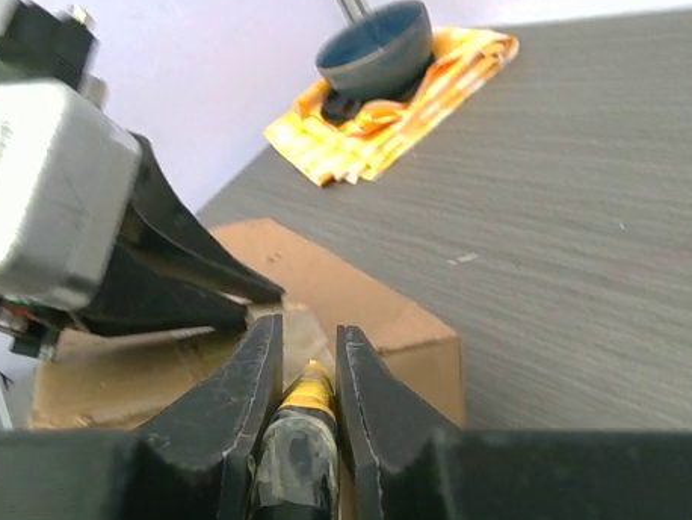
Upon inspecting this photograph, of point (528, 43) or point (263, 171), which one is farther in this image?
point (263, 171)

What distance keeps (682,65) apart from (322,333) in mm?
427

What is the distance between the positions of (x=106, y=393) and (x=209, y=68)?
2.221 ft

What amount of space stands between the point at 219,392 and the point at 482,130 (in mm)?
519

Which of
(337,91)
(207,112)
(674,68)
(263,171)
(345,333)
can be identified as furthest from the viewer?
(207,112)

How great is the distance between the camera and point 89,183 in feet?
0.38

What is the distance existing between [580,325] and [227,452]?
33.5 cm

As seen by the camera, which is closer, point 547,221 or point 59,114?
point 59,114

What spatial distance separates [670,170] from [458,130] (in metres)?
0.22

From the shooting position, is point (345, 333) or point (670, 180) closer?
point (345, 333)

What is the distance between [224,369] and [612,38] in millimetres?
589

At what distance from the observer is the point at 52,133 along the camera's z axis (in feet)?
0.35

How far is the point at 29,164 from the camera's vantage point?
0.11 metres

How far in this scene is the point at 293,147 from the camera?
730mm

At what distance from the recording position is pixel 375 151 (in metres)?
0.62

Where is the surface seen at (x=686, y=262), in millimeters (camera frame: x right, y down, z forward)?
(203, 1, 360)

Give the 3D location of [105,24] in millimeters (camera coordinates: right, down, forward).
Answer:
(-296, -289, 714)

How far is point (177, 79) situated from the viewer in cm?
78.1

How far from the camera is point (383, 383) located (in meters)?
0.10

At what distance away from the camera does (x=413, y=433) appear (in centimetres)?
8.0

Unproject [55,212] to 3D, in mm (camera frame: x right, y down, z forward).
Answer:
(-55, -9, 109)

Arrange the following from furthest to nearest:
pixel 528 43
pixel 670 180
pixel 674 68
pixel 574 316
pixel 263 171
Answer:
pixel 263 171, pixel 528 43, pixel 674 68, pixel 670 180, pixel 574 316

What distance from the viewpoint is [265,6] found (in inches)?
32.68
